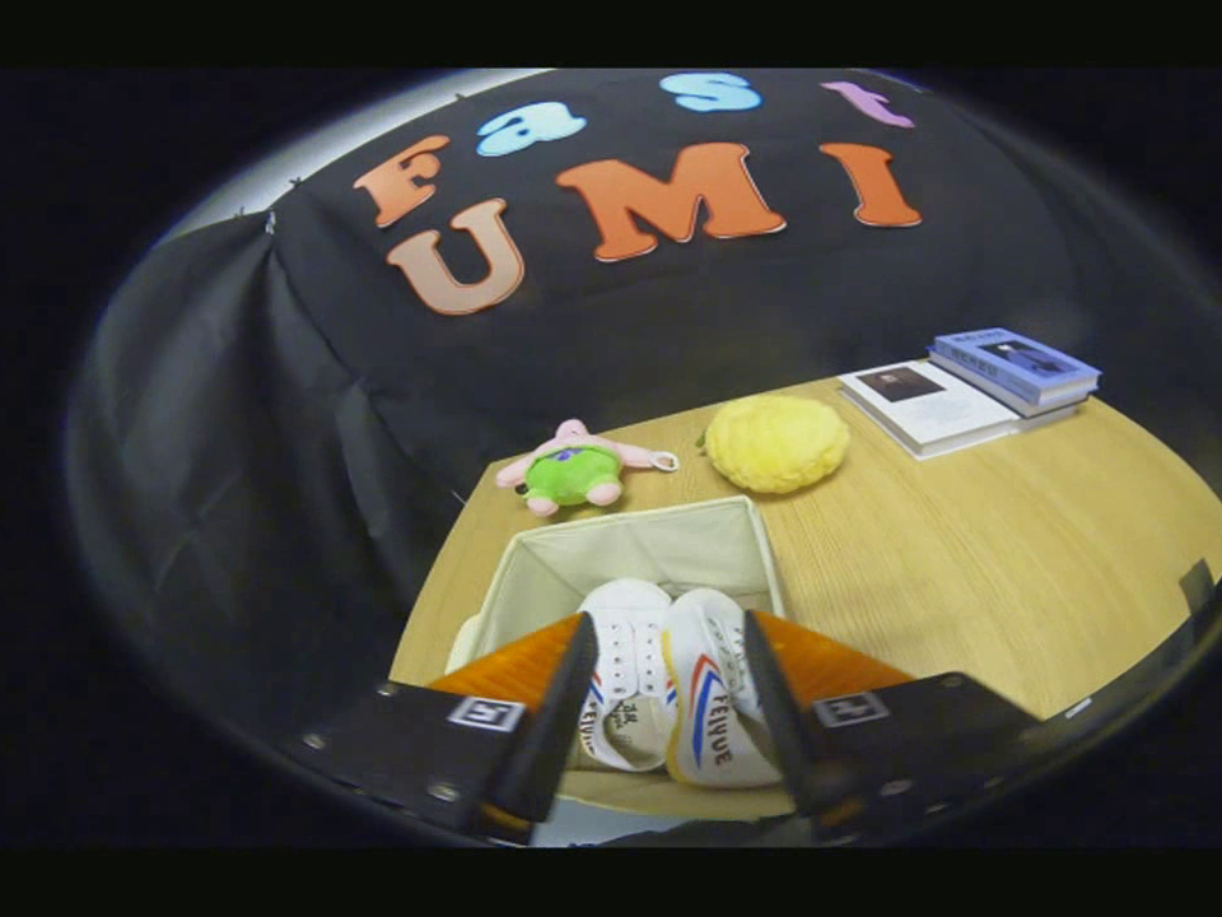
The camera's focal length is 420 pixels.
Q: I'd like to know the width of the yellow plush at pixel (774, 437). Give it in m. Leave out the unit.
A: 0.17
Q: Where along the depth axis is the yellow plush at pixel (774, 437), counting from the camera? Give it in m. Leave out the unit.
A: 0.43
